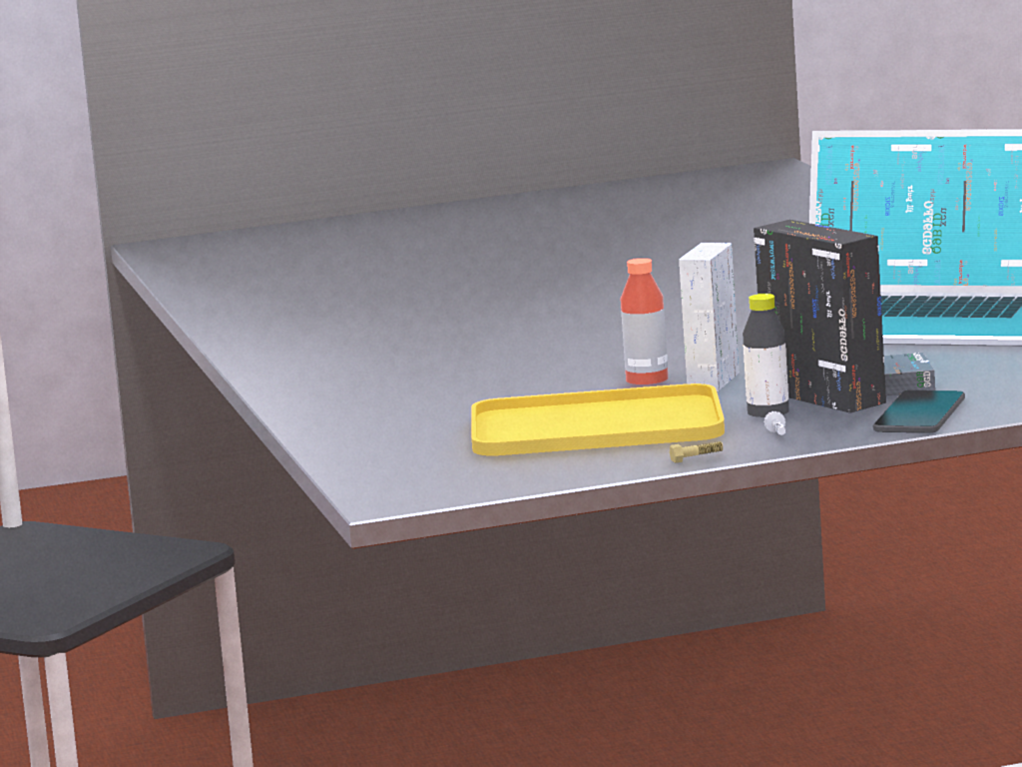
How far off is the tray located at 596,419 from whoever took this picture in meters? 4.14
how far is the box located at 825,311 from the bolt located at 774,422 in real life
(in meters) 0.16
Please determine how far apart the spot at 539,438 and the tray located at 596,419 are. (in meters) 0.13
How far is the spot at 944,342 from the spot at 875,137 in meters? 0.40
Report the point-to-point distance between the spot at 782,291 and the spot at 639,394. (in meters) 0.22
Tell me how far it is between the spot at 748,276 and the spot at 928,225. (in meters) 0.32
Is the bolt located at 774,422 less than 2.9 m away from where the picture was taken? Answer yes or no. No
